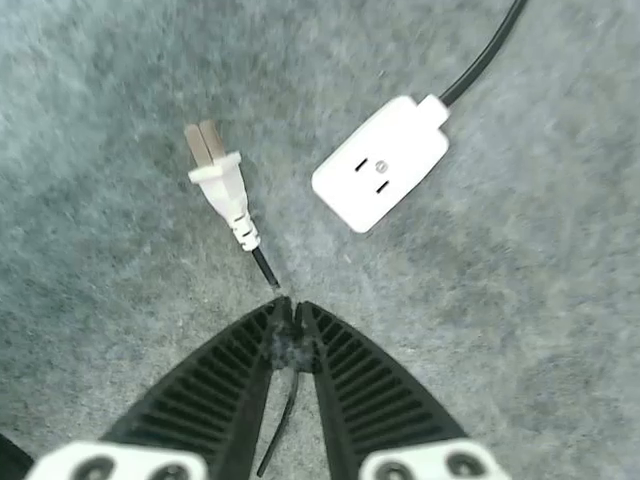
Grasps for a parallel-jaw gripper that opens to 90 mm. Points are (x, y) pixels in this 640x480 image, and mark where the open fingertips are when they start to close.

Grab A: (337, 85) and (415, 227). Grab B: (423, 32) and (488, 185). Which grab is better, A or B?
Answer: A

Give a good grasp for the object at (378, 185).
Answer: [[337, 106], [424, 199]]

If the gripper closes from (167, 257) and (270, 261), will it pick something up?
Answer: No

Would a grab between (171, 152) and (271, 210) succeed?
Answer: No

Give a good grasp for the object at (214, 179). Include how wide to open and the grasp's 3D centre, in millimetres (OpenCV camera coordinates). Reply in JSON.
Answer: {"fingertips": [[181, 210], [277, 177]], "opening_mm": 42, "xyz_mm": [-42, -19, 185]}

